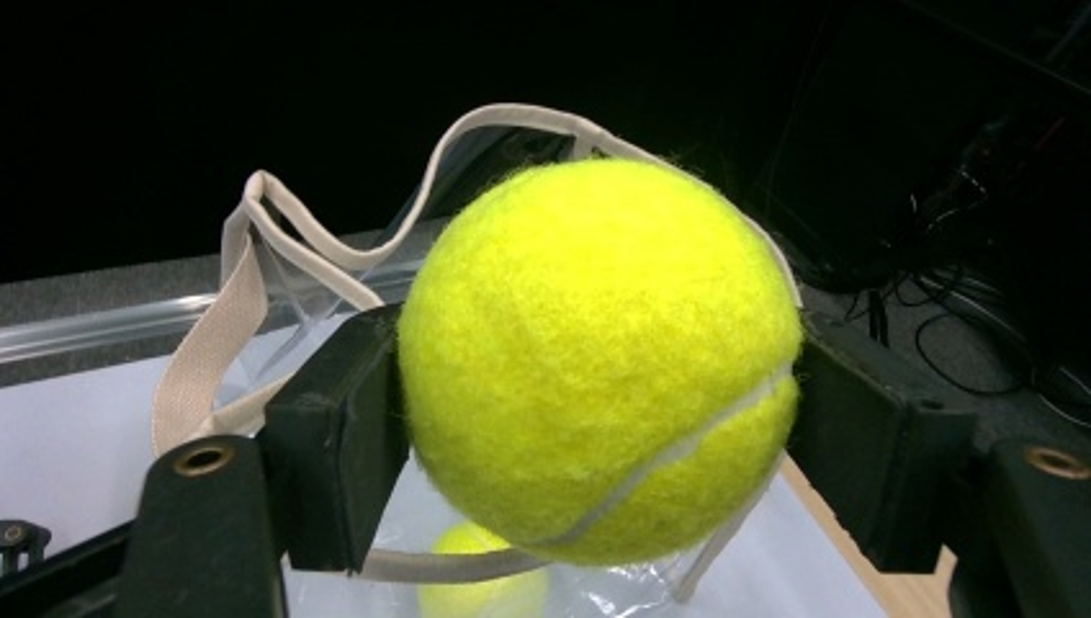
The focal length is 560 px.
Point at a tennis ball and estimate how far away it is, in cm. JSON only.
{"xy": [600, 328], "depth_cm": 7.0}
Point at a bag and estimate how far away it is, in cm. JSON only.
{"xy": [302, 279], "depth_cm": 24.4}
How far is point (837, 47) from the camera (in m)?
1.407
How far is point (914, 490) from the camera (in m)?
0.069
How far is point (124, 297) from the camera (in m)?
1.246
